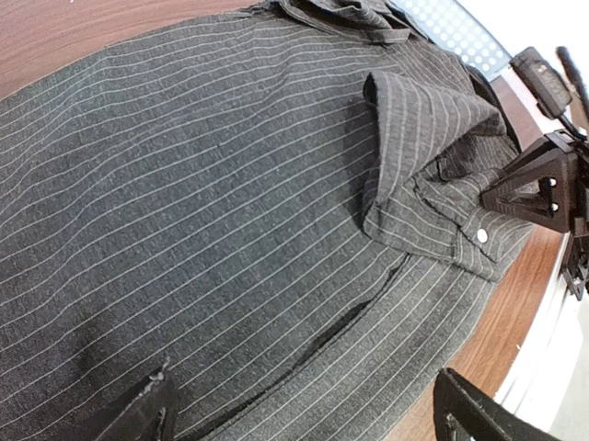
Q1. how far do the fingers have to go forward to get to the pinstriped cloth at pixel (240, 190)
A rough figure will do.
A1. 13 cm ahead.

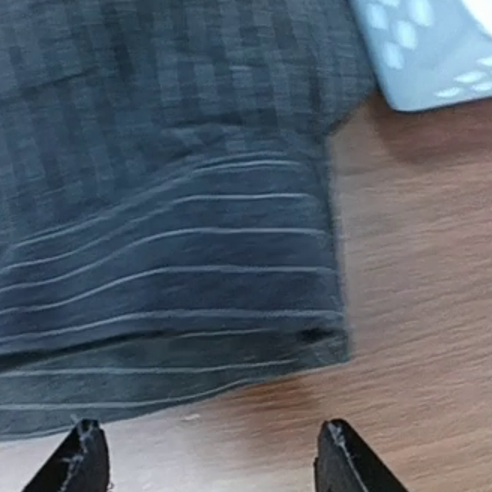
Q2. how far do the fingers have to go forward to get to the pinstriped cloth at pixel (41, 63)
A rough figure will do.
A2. 11 cm ahead.

